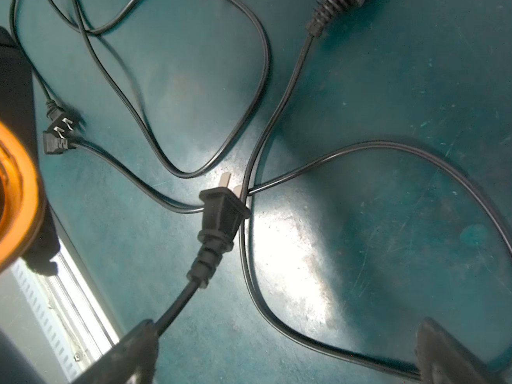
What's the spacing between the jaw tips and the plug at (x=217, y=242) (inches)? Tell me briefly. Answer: The gap from the gripper tips to the plug at (x=217, y=242) is around 2.4 in.
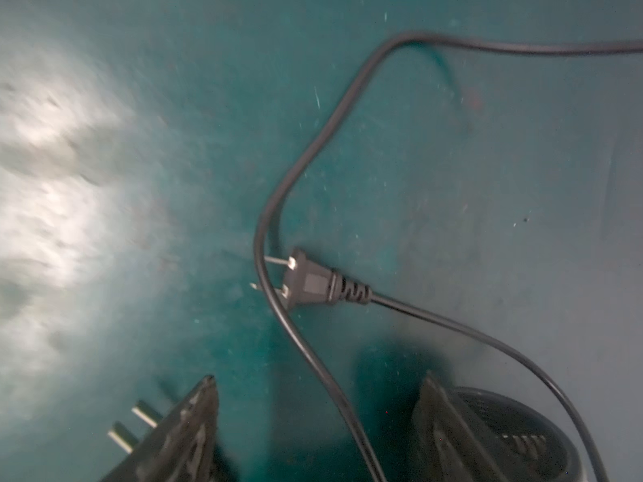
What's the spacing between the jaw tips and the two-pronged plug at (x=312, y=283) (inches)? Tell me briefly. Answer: The gap from the gripper tips to the two-pronged plug at (x=312, y=283) is around 2.0 in.
